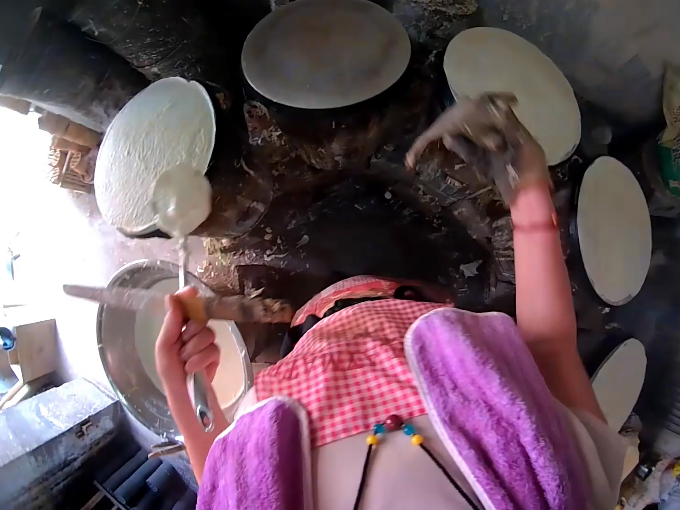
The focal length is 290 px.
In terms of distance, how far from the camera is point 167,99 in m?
0.518

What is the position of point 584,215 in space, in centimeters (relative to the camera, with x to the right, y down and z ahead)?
(56.1, -8.9, 48.3)

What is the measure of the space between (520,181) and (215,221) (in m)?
0.717

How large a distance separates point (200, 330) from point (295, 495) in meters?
0.212

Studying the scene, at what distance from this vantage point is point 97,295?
1.004ft

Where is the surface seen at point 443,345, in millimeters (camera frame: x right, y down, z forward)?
(94, 82, 242)

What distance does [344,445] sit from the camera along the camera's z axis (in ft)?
0.621

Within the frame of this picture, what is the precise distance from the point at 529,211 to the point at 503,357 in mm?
192

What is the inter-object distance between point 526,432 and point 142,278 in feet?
2.847

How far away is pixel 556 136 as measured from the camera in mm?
484

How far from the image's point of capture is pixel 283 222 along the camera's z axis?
1.359 metres

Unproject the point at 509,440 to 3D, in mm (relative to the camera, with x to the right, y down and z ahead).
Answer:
(117, 130, 144)

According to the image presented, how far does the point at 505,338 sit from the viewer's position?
24.1 centimetres

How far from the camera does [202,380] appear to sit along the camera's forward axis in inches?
10.98

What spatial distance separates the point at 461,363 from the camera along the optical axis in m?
0.216

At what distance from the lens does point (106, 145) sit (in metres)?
0.532

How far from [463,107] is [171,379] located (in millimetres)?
535
